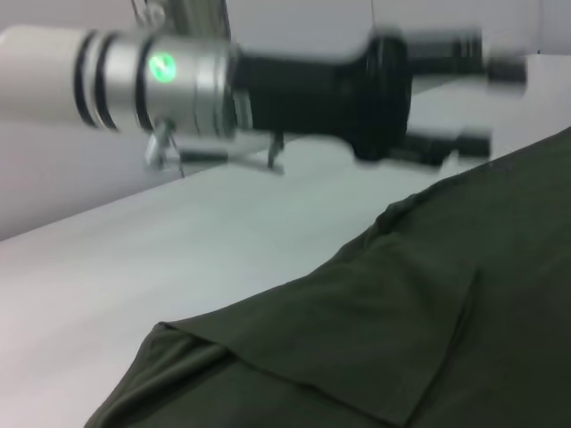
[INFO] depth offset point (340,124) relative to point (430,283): -10.8 cm.
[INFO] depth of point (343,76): 30.7 cm.
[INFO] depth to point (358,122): 31.6 cm.
